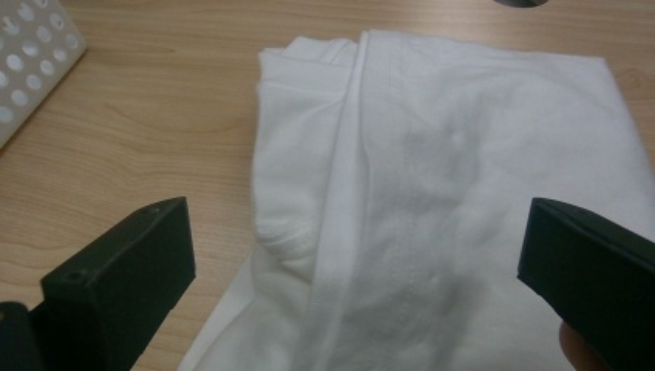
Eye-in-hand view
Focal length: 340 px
[INFO] further back: the surface at (593, 279) or the surface at (186, 42): The surface at (186, 42)
[INFO] distance from camera to the surface at (132, 308): 6.4 cm
[INFO] straight-line distance the surface at (488, 158) to the folded white cloth at (433, 192): 3.4 cm
